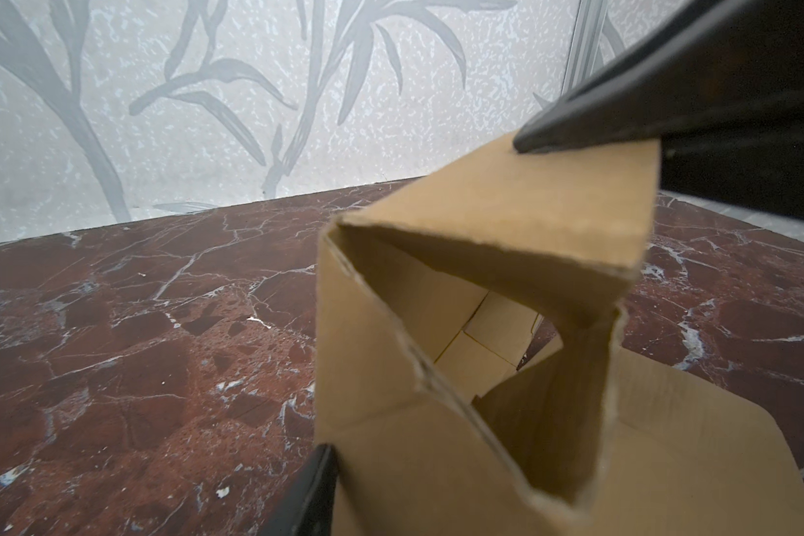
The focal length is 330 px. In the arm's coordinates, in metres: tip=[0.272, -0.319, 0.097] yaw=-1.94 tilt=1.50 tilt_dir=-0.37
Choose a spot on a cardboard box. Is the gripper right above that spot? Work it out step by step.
Cardboard box: at (494, 467)
Spot straight below the gripper: below the picture
Gap right in the picture: about 0.014 m
Gap up in the picture: about -0.026 m (as if seen from straight overhead; perspective puts the point's pixel above the landing spot)
Picture right, in the arm's axes = (cos(yaw), sin(yaw)) = (cos(-1.94), sin(-1.94)) = (-0.361, -0.933)
Picture up, in the arm's axes = (-sin(yaw), cos(yaw)) = (0.933, -0.361)
Move = gap right * picture right + gap up * picture up = 0.014 * (-0.361, -0.933) + (-0.026) * (0.933, -0.361) = (-0.029, -0.004) m
Goal = tip + move = (0.272, -0.319) + (-0.029, -0.004) = (0.243, -0.323) m
Length of the move = sqrt((-0.029)^2 + (-0.004)^2) = 0.029 m
Lined up (within 0.02 m)? 0.029 >= 0.02, so no
